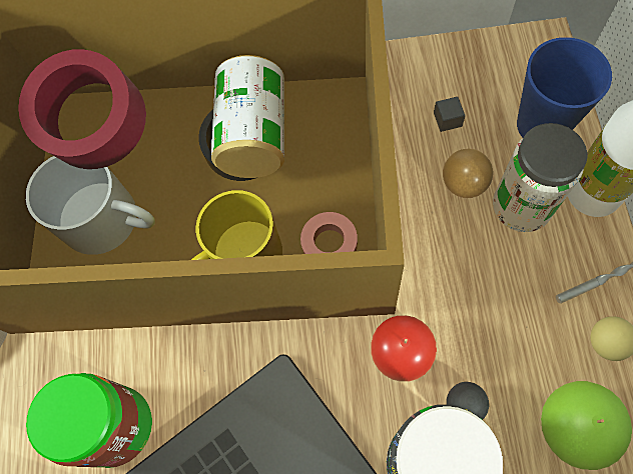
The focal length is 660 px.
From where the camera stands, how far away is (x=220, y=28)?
68.0 cm

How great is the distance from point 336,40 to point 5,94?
348 millimetres

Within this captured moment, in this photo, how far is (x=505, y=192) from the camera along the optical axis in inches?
25.45

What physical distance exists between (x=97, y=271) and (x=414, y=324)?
11.23 inches

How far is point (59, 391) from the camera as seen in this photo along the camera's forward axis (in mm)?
558

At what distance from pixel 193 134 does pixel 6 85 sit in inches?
7.77

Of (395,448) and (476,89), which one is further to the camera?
(476,89)

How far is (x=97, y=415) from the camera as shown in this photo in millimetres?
549

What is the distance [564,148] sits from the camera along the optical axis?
0.583 m

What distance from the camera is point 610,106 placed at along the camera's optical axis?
0.846 m

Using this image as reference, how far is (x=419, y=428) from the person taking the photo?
1.632 ft

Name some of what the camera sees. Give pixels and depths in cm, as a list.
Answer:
- mug (236, 227): 71.1 cm
- jar (445, 463): 48.8 cm

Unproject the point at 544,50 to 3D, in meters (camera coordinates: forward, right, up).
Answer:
(0.658, 0.233, 0.191)

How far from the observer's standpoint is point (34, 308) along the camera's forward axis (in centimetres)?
60.1

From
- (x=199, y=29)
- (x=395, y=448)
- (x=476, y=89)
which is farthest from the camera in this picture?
(x=476, y=89)

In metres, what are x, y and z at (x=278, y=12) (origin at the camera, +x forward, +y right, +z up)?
(0.658, -0.038, 0.228)

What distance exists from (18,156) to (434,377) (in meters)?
0.489
